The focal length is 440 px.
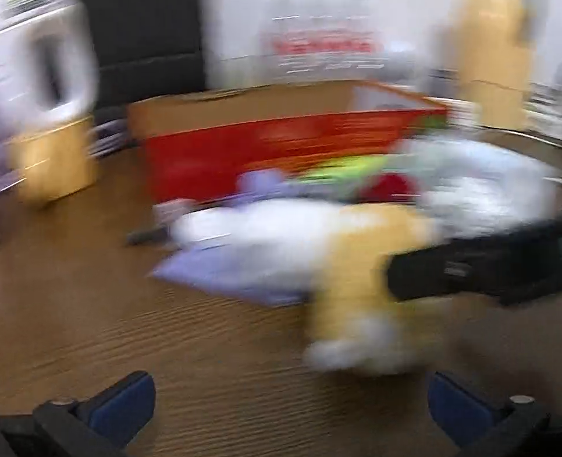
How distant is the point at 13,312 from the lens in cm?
25.8

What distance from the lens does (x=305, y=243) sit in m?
0.229

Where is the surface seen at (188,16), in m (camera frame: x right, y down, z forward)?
(-0.130, -0.303, 0.555)

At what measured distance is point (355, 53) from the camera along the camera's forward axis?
70.6 cm

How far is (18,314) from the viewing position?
25.6 centimetres

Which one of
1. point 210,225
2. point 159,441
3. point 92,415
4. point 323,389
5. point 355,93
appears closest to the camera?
point 92,415

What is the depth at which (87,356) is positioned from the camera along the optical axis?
221 mm

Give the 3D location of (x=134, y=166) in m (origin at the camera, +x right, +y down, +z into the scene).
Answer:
(-0.180, -0.078, 0.510)

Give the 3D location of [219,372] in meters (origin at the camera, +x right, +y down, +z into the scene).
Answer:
(-0.031, 0.072, 0.210)

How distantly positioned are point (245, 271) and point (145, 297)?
0.068m

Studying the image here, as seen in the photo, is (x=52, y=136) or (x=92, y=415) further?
(x=52, y=136)

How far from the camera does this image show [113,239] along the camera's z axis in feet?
1.128

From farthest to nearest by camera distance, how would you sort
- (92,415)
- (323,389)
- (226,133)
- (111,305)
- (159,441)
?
(226,133) > (111,305) > (323,389) > (159,441) > (92,415)

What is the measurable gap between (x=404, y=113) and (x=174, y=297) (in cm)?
28.3

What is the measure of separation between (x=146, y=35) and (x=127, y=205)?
29.5 cm

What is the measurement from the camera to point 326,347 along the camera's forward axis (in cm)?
18.7

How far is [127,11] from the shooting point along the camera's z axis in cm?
53.3

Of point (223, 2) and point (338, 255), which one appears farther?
point (223, 2)

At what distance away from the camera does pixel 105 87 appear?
1.862ft

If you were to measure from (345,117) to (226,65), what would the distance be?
37.6cm

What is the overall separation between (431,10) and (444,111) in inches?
18.47

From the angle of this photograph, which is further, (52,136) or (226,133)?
(52,136)

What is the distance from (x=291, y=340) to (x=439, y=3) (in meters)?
0.790
